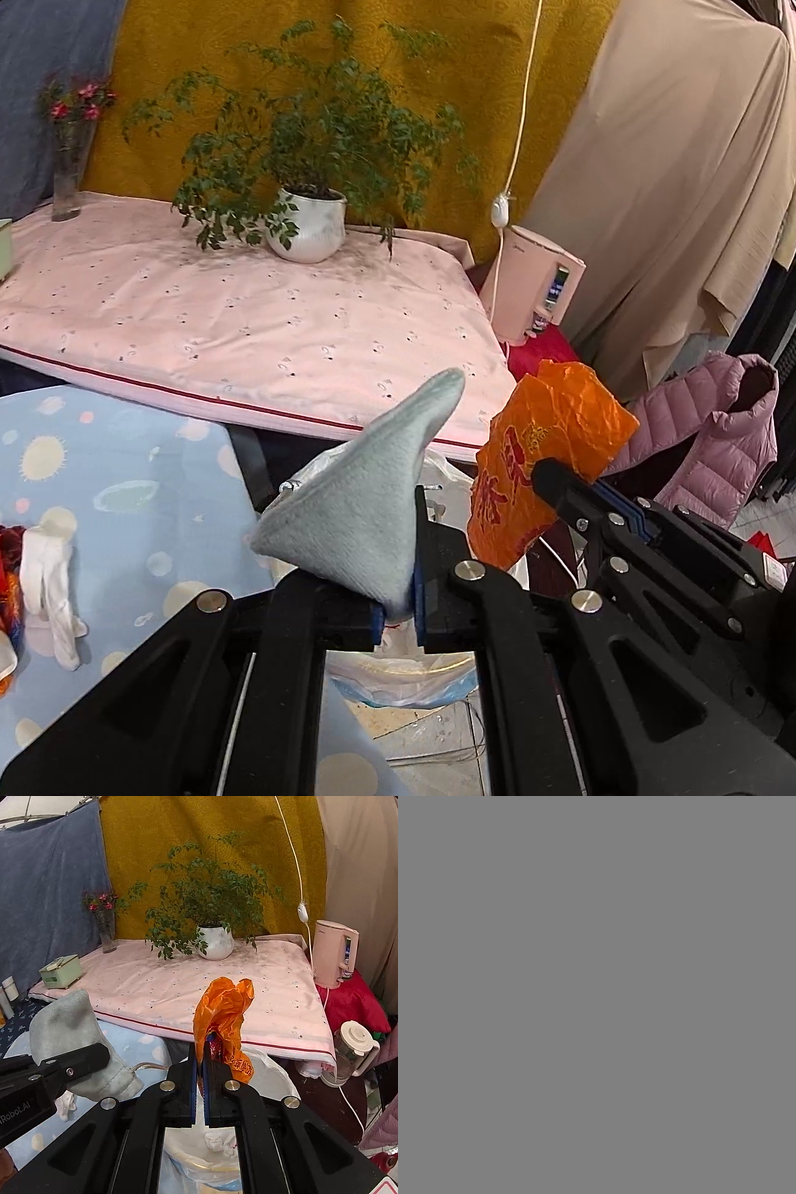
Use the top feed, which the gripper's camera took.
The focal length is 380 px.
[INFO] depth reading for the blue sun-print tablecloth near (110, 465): 300 millimetres.
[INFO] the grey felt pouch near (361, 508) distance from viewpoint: 85 millimetres.
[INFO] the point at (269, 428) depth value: 401 millimetres.
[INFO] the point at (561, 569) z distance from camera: 692 millimetres.
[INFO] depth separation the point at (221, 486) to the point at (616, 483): 440 millimetres.
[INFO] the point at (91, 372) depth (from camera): 343 millimetres.
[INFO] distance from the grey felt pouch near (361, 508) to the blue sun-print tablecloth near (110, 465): 361 millimetres.
